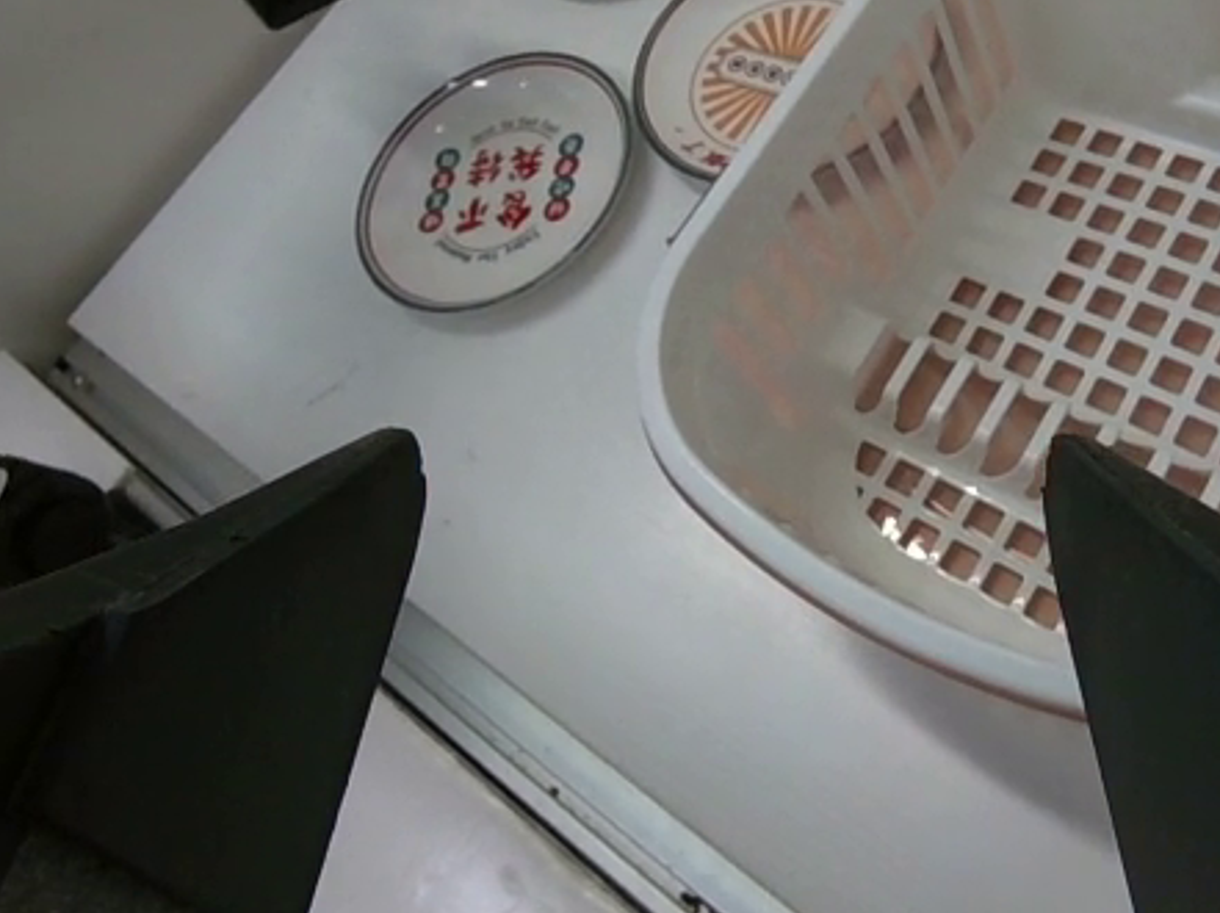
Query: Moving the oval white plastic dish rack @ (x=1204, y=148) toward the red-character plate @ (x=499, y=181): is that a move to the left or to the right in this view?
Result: left
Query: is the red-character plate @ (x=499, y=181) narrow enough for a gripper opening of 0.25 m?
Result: yes
